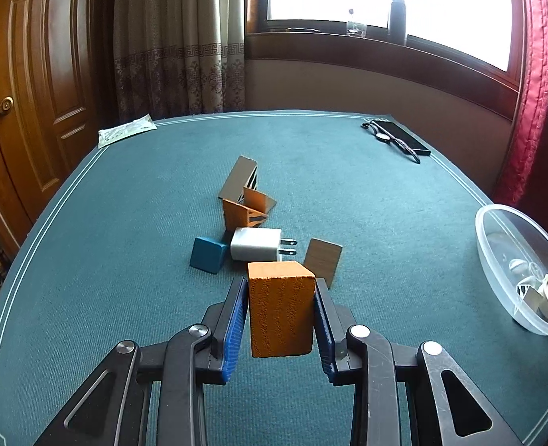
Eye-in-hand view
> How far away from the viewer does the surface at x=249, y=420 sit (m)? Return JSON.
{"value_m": 0.122}
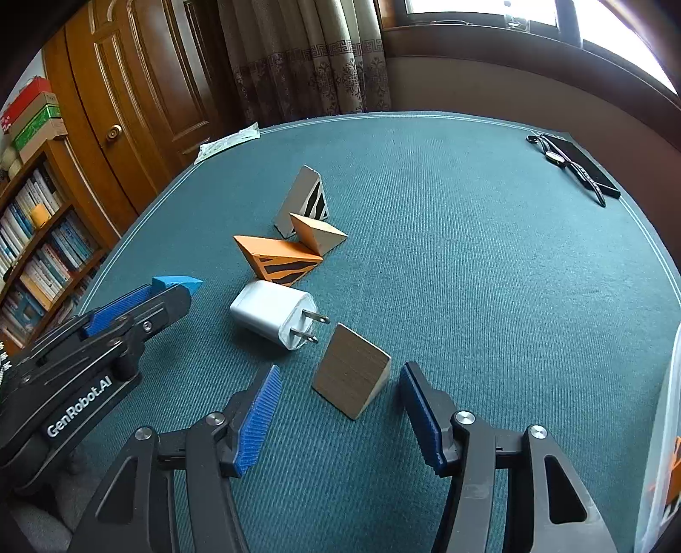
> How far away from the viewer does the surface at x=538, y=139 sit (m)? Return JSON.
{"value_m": 0.254}
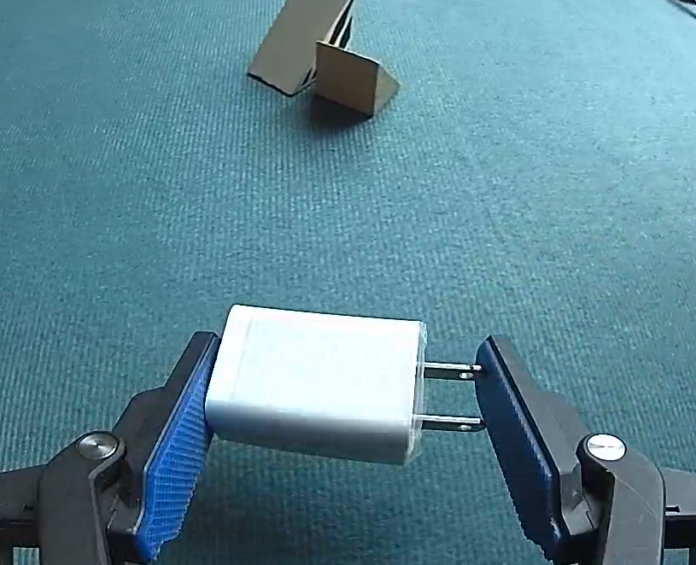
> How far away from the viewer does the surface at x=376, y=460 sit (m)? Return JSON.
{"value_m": 0.103}
